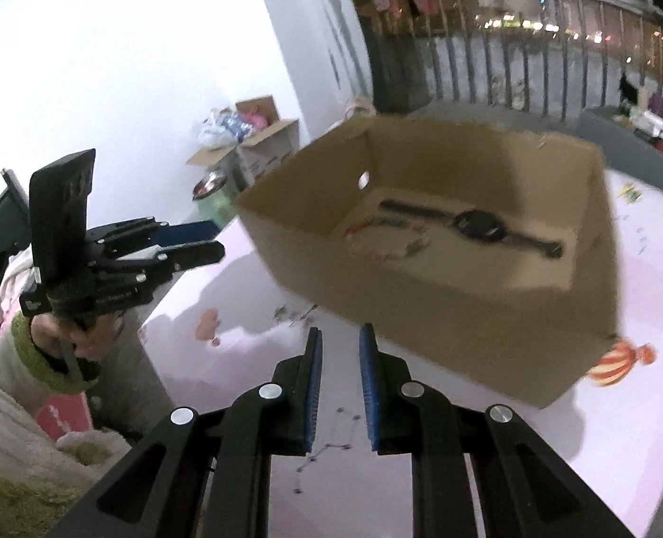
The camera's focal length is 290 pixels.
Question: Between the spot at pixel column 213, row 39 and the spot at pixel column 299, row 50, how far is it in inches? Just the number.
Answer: 20.7

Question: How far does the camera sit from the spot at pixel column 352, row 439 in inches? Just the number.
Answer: 7.6

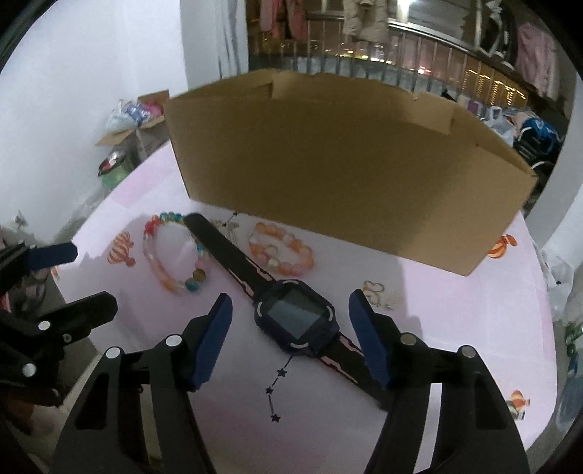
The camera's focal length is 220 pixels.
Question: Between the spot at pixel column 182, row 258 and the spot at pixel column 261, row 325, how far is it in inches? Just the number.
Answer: 3.7

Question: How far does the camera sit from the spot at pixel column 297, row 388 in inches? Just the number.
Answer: 4.4

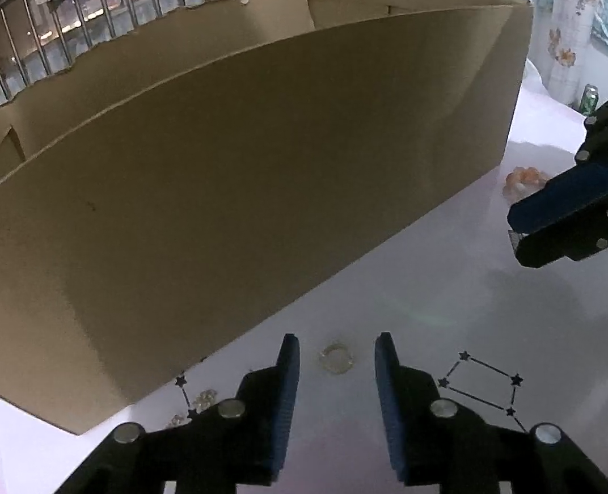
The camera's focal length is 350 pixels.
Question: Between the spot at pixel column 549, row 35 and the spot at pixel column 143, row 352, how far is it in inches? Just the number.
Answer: 64.0

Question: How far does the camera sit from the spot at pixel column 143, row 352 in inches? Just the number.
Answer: 4.8

